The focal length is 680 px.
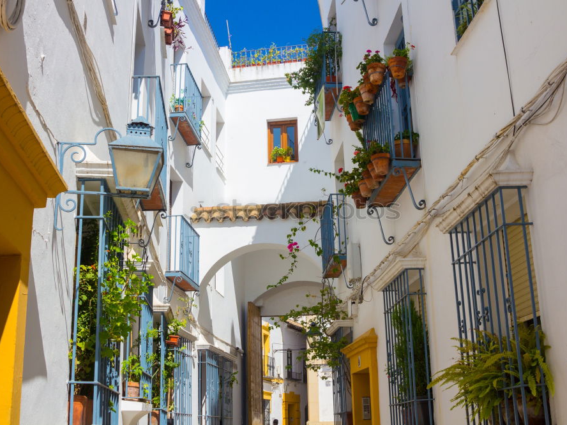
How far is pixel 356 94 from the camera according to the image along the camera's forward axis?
7838mm

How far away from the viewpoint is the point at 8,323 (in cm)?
361

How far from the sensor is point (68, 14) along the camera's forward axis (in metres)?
5.52

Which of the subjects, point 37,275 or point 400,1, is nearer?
point 37,275

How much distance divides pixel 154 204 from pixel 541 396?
17.5 ft

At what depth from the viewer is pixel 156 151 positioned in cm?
515

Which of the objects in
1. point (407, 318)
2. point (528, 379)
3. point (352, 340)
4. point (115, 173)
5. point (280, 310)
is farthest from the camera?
point (280, 310)

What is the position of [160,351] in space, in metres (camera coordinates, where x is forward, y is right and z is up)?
(10.34, -1.86, -2.11)

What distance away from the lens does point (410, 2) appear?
287 inches

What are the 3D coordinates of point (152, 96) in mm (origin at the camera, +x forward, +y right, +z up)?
(9538, -1819, 1615)

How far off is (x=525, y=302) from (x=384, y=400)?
3.87m

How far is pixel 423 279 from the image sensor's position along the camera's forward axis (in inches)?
265

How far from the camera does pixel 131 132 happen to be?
5.35 metres

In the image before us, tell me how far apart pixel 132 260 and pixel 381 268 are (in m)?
2.98

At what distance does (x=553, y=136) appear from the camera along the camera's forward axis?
3.96m

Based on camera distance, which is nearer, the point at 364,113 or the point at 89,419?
the point at 89,419

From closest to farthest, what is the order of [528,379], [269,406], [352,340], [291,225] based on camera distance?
[528,379] < [352,340] < [291,225] < [269,406]

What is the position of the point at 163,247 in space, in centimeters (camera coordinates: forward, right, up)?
(1135, -199, -59)

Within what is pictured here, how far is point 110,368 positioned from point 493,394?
3.54 metres

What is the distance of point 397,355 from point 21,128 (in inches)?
189

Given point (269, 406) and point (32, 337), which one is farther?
point (269, 406)

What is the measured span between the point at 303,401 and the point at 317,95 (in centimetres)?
2832

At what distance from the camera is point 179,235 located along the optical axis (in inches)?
487
